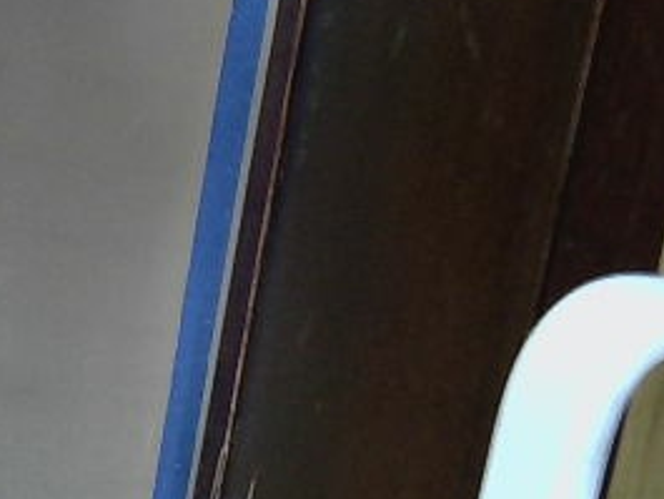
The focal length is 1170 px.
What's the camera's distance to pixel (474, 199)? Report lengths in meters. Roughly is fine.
The depth is 0.24m.
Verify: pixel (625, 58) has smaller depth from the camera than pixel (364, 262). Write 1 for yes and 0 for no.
1
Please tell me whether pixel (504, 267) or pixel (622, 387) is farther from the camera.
Looks like pixel (504, 267).
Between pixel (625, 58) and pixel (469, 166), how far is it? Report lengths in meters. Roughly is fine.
~0.04m
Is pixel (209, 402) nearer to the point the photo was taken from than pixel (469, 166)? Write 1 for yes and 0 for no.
0
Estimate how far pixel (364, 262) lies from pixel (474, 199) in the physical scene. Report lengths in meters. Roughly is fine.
Close to 0.04m.
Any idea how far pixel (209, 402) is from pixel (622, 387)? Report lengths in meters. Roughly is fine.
Best guess: 0.18m.
